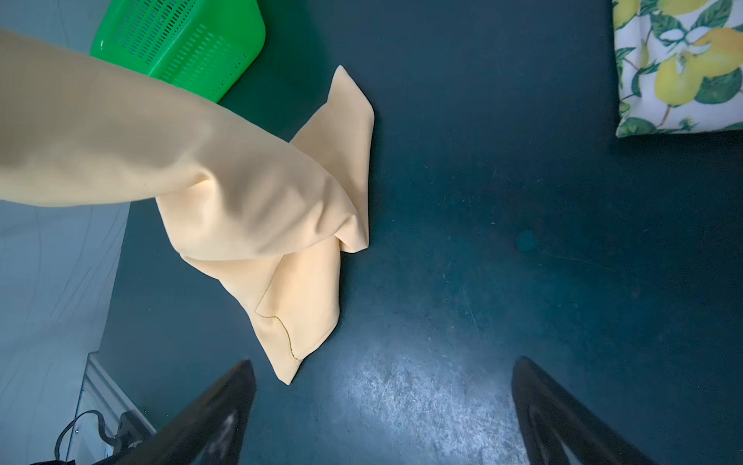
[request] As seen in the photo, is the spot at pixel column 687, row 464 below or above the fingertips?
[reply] below
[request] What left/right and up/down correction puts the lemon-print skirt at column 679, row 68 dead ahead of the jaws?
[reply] 16.6 centimeters right and 9.6 centimeters up
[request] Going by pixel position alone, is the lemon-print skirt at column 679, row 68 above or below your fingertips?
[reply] above
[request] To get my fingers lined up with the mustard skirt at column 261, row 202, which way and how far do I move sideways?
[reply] 7.5 centimeters left
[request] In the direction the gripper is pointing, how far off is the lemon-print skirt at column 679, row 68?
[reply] about 10.0 centimeters
